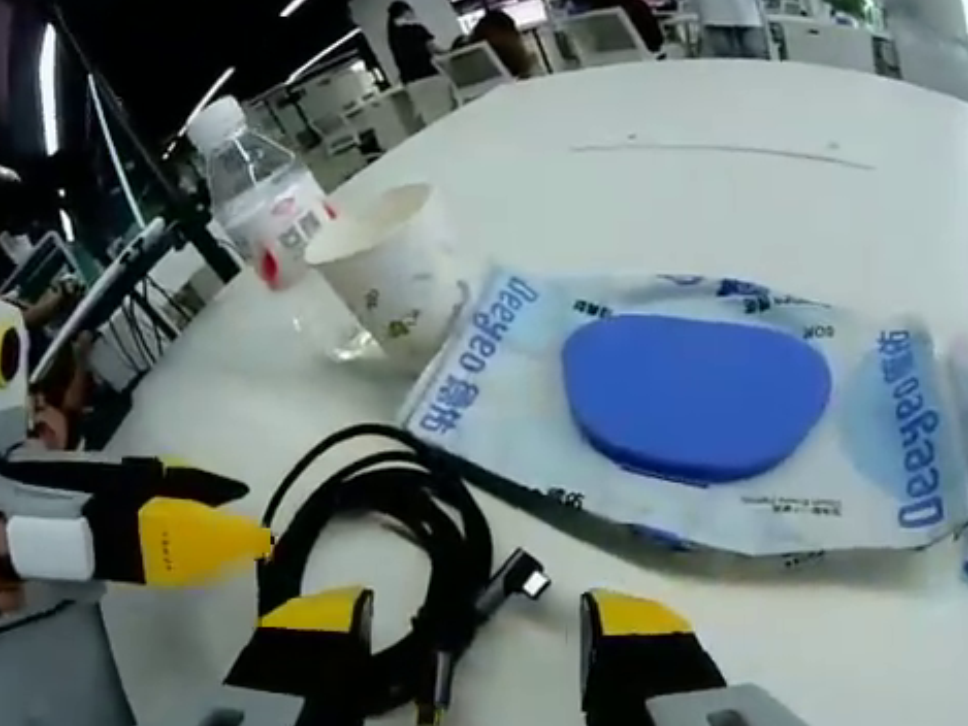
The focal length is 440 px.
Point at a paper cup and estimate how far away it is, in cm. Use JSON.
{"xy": [384, 256], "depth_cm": 16.7}
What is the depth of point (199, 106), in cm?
385.4
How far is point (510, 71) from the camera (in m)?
2.13
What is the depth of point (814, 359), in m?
0.12
